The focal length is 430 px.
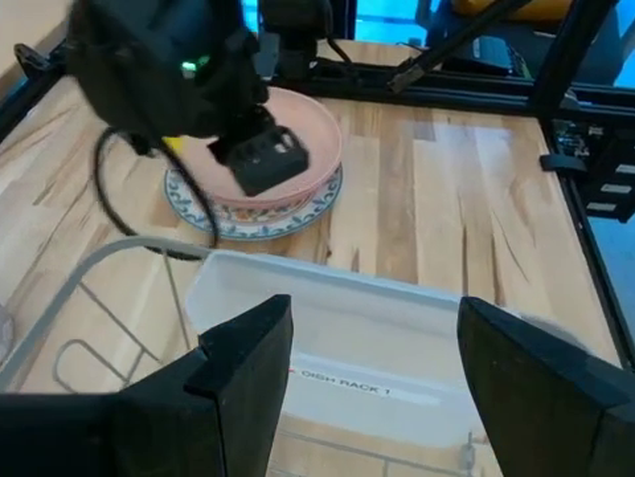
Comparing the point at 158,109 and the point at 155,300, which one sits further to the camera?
the point at 155,300

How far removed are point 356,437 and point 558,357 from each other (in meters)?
0.306

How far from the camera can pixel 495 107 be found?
2.033 feet

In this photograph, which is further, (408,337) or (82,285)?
(82,285)

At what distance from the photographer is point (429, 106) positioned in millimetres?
631

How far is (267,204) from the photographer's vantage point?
462mm

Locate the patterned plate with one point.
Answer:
(191, 206)

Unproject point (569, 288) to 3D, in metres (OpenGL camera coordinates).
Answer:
(0.260, -0.051, -0.435)

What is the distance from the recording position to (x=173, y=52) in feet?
0.718

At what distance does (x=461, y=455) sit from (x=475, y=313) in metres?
0.298

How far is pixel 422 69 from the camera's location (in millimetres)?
598

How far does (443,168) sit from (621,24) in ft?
3.626

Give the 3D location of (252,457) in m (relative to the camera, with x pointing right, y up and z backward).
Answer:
(-0.011, -0.038, -0.073)

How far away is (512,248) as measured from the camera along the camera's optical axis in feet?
1.531

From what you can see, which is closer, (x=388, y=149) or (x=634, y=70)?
(x=388, y=149)

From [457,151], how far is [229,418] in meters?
0.563

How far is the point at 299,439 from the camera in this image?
13.44 inches

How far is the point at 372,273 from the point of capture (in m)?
0.443
